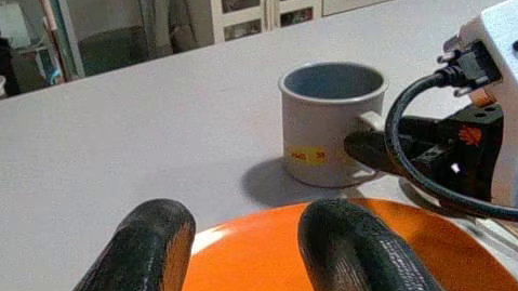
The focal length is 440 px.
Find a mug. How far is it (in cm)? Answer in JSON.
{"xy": [341, 106], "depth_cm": 31.2}
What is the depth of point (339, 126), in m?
0.321
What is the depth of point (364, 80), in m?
0.357
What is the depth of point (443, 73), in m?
0.205
